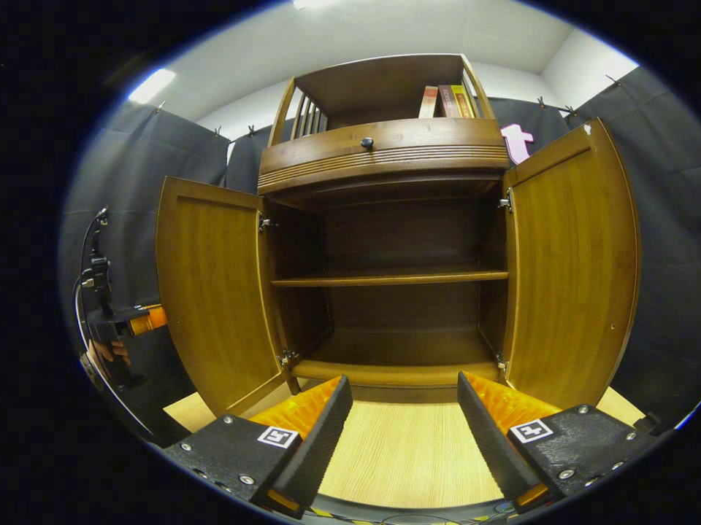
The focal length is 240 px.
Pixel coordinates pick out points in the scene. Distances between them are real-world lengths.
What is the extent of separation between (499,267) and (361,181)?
39.8 cm

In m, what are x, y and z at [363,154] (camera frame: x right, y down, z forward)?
(0.018, -0.268, 0.467)

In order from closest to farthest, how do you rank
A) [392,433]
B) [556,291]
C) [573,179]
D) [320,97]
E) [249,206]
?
[573,179]
[556,291]
[392,433]
[249,206]
[320,97]

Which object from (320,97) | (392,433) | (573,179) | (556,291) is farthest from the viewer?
(320,97)

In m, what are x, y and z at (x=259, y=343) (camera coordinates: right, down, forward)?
(-0.232, 0.218, 0.516)

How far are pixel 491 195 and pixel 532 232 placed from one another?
0.25 metres

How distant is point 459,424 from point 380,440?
191 mm

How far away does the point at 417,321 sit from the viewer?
33.39 inches

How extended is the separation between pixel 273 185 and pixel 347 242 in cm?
44.7

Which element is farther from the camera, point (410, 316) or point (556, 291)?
point (410, 316)

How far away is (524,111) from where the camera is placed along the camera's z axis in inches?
28.98

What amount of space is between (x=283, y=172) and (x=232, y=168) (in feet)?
3.51

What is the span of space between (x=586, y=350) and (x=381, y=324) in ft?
2.55

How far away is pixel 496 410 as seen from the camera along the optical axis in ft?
0.25

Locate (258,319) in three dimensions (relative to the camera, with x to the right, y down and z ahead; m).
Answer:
(-0.230, 0.151, 0.528)

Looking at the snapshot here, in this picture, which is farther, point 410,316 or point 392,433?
point 410,316

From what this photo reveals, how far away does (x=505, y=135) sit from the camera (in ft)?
2.54

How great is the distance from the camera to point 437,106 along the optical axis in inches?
22.42

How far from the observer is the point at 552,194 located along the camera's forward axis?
0.741 ft

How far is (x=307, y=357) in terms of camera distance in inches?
26.91

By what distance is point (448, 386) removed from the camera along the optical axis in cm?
46.7

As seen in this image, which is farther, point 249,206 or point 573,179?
point 249,206

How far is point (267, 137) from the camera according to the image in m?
1.25
